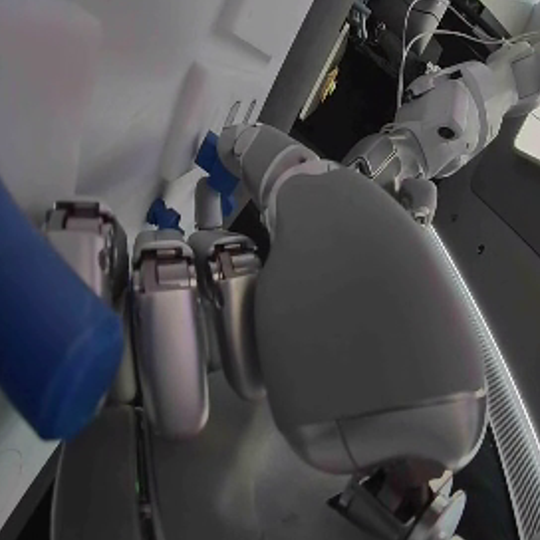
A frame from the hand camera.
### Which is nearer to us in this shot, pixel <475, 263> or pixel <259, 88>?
Pixel <259, 88>.

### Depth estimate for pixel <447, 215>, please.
250.7 centimetres.

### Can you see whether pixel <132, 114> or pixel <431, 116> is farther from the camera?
Pixel <431, 116>.

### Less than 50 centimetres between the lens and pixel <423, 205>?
Yes.

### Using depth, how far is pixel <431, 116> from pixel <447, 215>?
284.5 centimetres.

